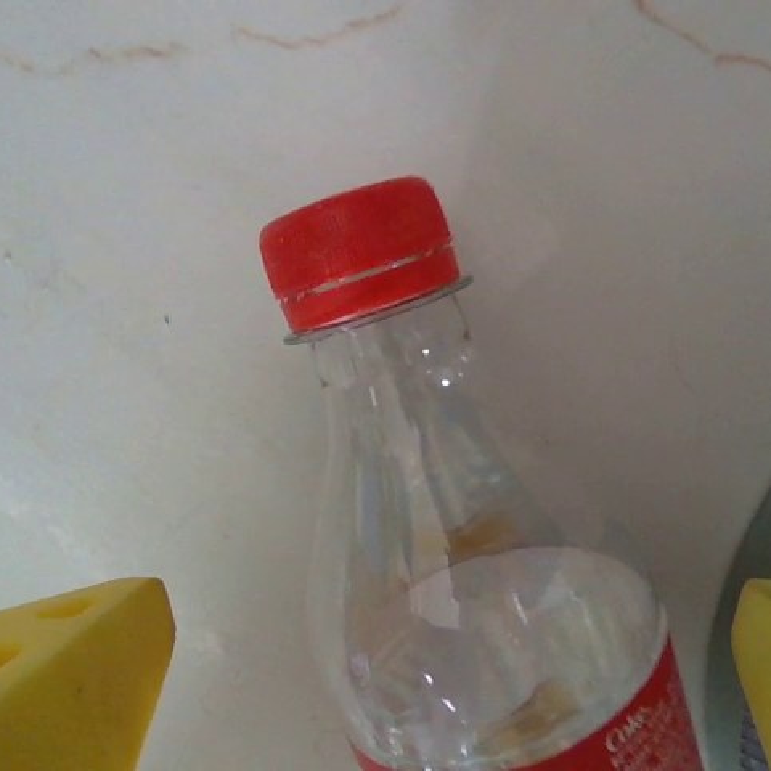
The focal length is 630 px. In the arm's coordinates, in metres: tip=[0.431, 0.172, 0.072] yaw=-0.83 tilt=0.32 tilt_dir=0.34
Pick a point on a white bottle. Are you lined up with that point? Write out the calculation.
White bottle: at (489, 630)
Going straight down, the gripper lands at: (451, 600)
Error right in the picture ≈ 0.006 m
Error up in the picture ≈ -0.004 m
Picture right, in the arm's axes = (cos(yaw), sin(yaw)) = (cos(-0.83), sin(-0.83)) = (0.675, -0.738)
Picture up, in the arm's axes = (-sin(yaw), cos(yaw)) = (0.738, 0.675)
Move = error right · picture right + error up · picture up = 0.006 · (0.675, -0.738) + (-0.004) · (0.738, 0.675) = (0.001, -0.007) m
Goal = tip + move = (0.431, 0.172) + (0.001, -0.007) = (0.432, 0.165) m
Length of the move = √(0.001² + (-0.007)²) = 0.007 m
Lined up (within 0.02 m)? 0.007 < 0.02, so yes
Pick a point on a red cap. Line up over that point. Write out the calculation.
Red cap: at (368, 249)
Going straight down, the gripper lands at: (451, 600)
Error right in the picture ≈ -0.011 m
Error up in the picture ≈ 0.053 m
Picture right, in the arm's axes = (cos(yaw), sin(yaw)) = (cos(-0.83), sin(-0.83)) = (0.675, -0.738)
Picture up, in the arm's axes = (-sin(yaw), cos(yaw)) = (0.738, 0.675)
Move = error right · picture right + error up · picture up = -0.011 · (0.675, -0.738) + 0.053 · (0.738, 0.675) = (0.032, 0.044) m
Goal = tip + move = (0.431, 0.172) + (0.032, 0.044) = (0.463, 0.216) m
Length of the move = √(0.032² + 0.044²) = 0.054 m
Already lined up (within 0.02 m)? 0.054 ≥ 0.02, so no
